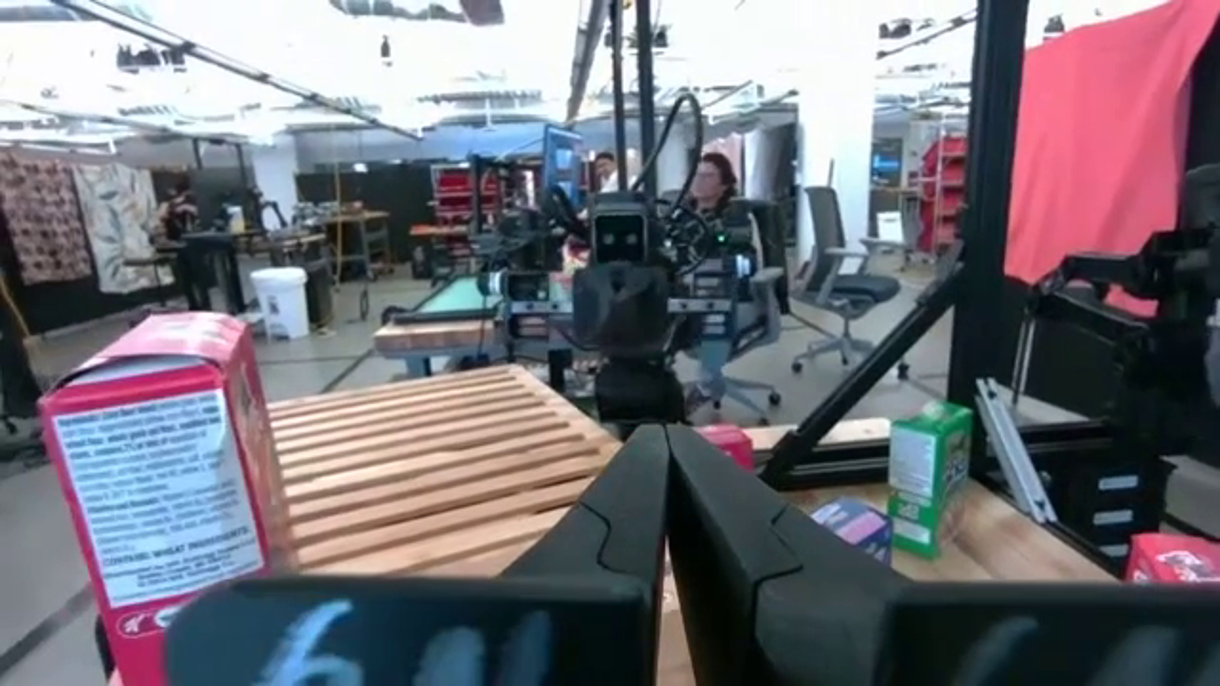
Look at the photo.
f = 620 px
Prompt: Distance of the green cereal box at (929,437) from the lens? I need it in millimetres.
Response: 512 mm

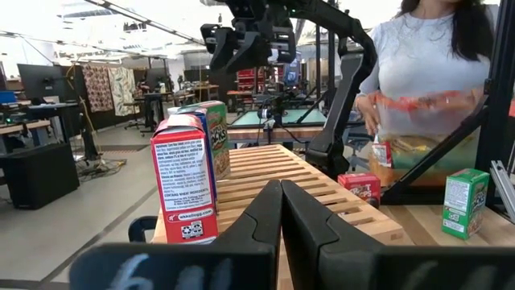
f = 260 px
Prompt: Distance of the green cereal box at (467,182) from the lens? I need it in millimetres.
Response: 474 mm

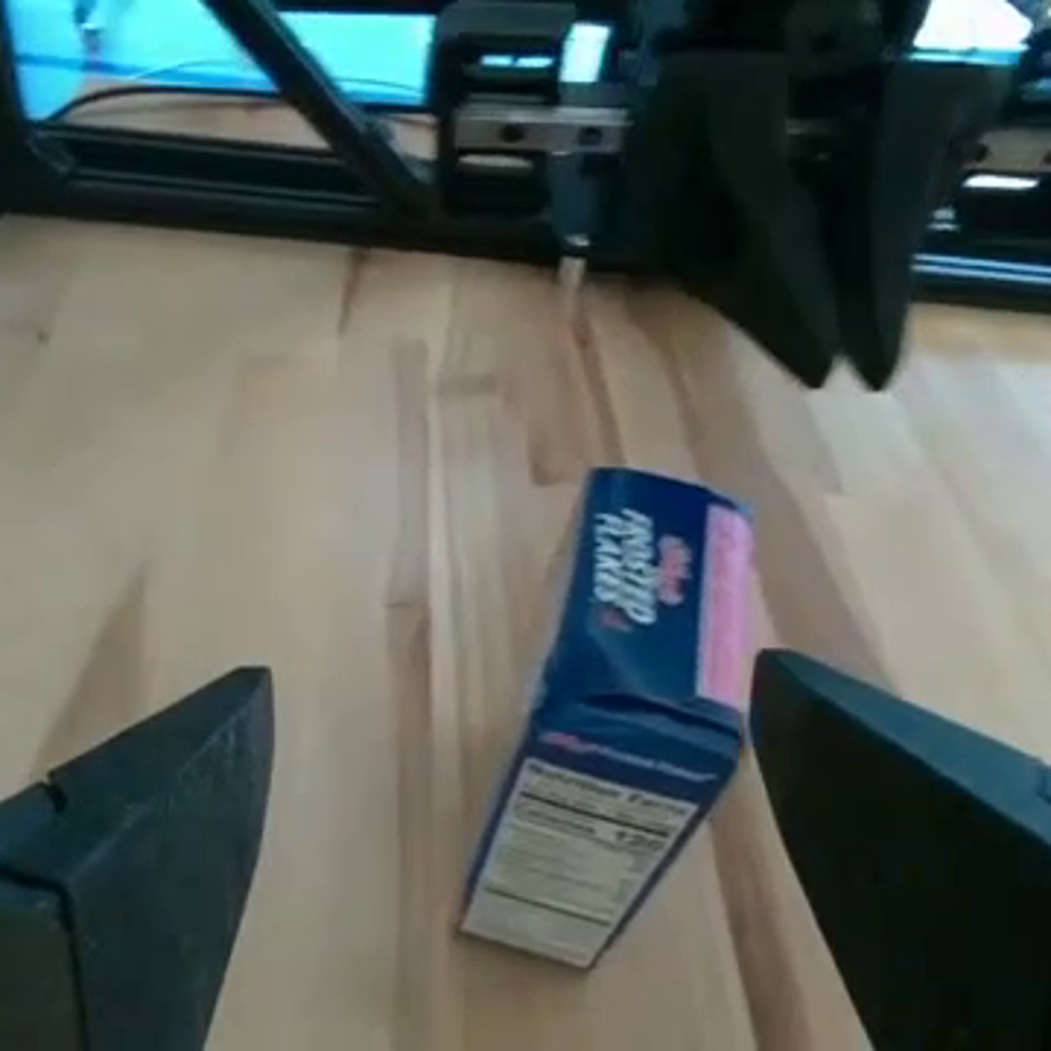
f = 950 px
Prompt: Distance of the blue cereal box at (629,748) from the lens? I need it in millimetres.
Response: 186 mm

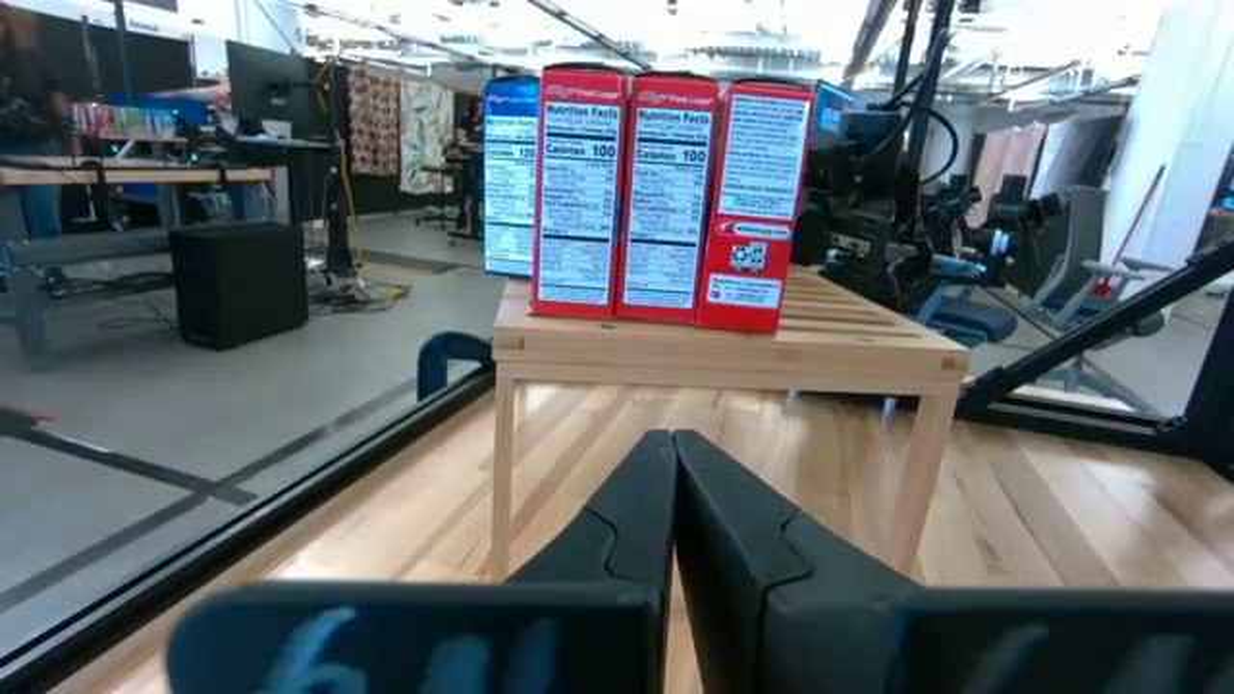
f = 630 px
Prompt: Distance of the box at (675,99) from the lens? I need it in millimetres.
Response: 292 mm

